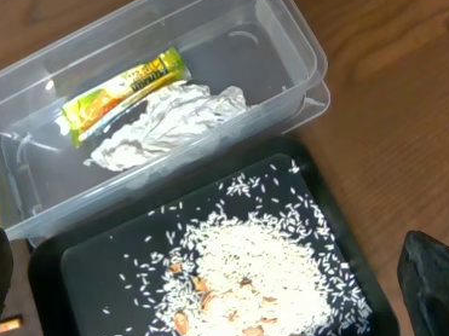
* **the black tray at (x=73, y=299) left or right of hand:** Left.
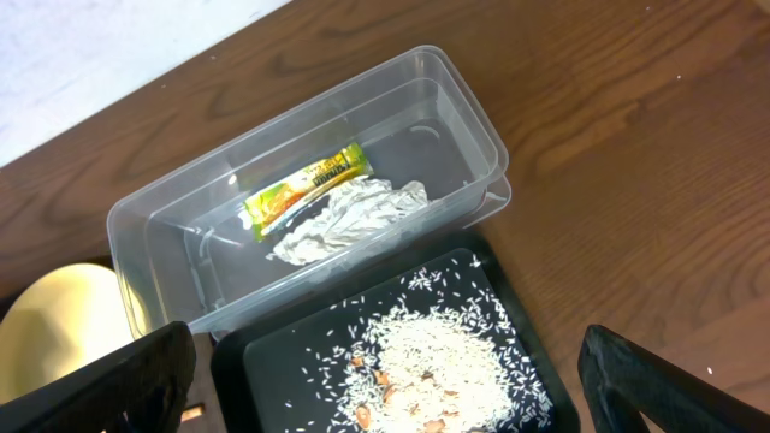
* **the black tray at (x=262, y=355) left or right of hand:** Left.
